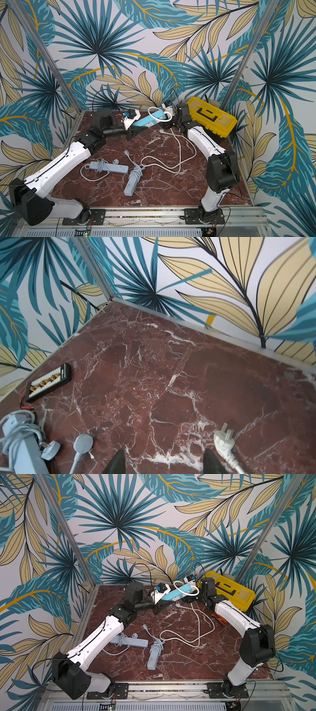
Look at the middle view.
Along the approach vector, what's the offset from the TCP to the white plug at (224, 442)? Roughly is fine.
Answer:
Along the gripper's pointing direction, the white plug at (224, 442) lies ahead of the fingertips by 5 inches.
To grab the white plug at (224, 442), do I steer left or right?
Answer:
The white plug at (224, 442) is positioned to the gripper's right.
